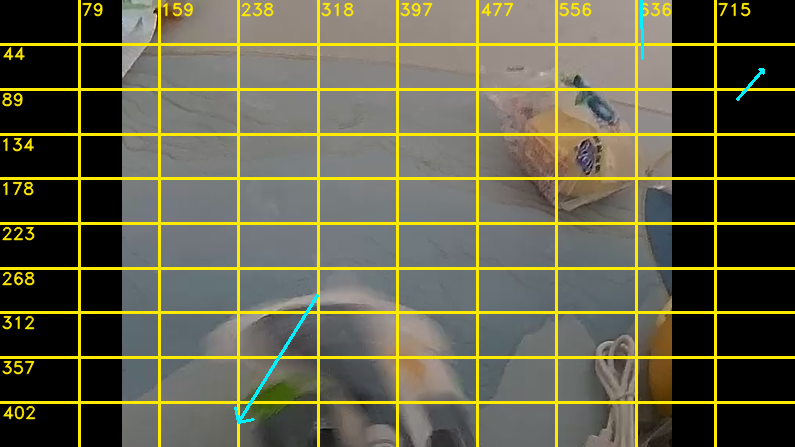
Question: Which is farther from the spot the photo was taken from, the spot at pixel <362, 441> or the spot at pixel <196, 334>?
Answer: The spot at pixel <196, 334> sits farther back.

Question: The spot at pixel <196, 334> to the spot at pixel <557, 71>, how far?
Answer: 22.9 cm or so.

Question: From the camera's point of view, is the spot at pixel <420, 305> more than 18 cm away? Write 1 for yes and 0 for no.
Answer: 1

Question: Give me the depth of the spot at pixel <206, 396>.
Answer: 20.3 cm, roughly.

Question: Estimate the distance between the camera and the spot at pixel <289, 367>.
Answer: About 15.0 cm.

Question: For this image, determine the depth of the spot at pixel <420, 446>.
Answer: Its depth is about 12.7 cm.

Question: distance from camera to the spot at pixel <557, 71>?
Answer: Around 30.9 cm.

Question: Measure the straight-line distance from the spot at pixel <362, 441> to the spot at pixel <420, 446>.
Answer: It comes to 1.4 cm.

